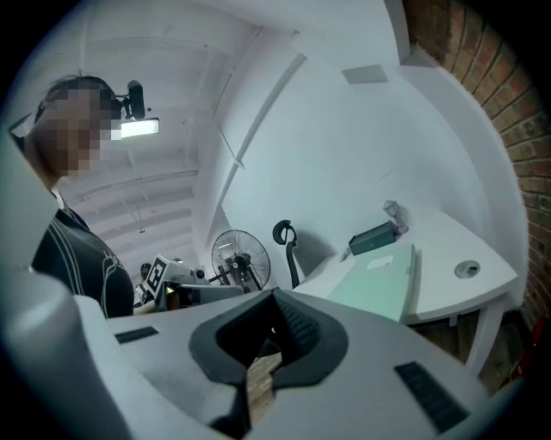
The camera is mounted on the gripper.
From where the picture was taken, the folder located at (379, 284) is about 29 centimetres away.
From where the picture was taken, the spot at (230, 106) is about 122 centimetres away.
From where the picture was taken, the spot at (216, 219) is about 258 centimetres away.
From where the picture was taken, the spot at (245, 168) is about 140 centimetres away.
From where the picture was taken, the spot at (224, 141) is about 147 centimetres away.
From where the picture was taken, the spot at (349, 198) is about 73 centimetres away.
